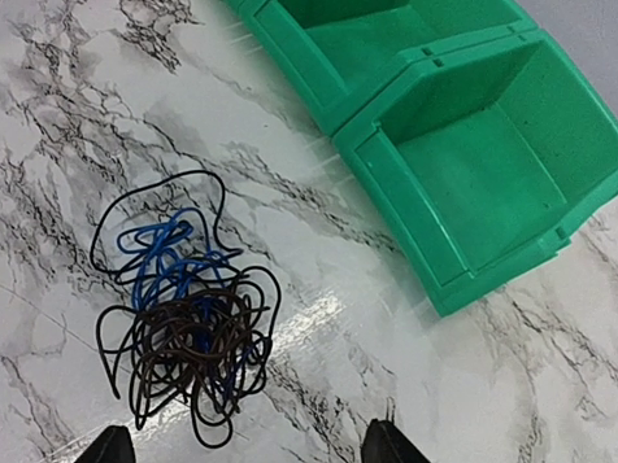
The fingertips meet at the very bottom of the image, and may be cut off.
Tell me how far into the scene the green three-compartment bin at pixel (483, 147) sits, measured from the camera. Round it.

30 centimeters

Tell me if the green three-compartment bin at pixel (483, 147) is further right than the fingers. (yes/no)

yes

